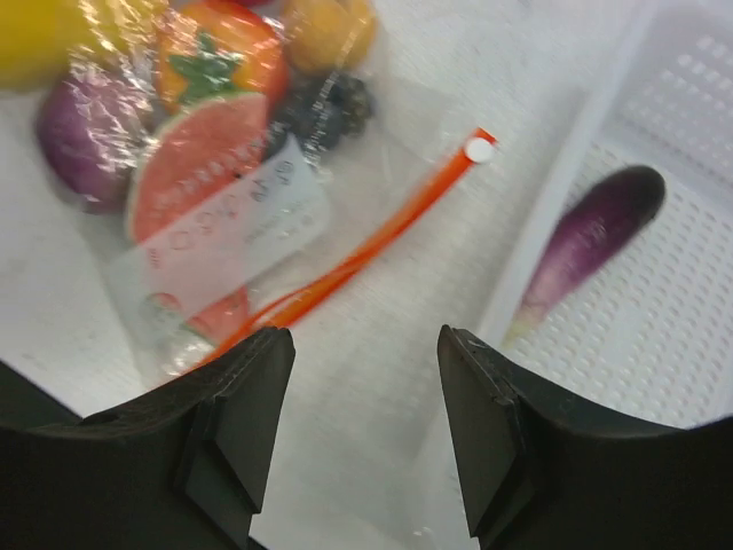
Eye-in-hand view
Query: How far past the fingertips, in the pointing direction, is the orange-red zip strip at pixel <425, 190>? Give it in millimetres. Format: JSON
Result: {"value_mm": 173}
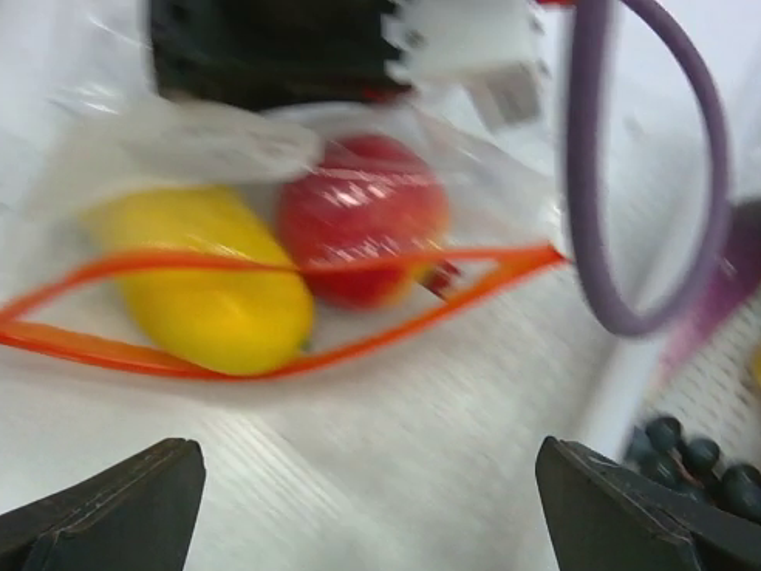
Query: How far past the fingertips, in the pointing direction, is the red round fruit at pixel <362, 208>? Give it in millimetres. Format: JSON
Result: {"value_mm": 124}
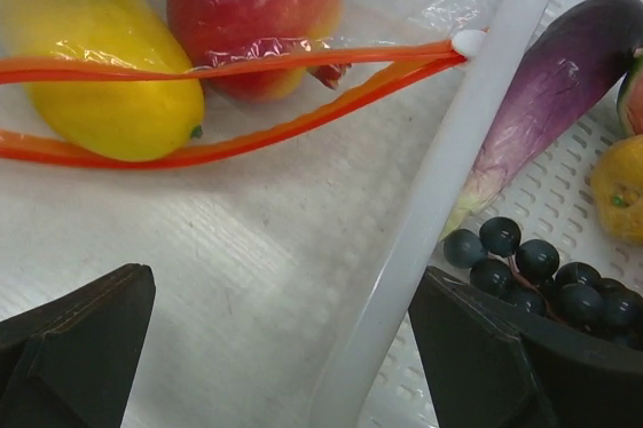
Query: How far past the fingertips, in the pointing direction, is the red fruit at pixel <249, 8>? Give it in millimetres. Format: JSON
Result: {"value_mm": 95}
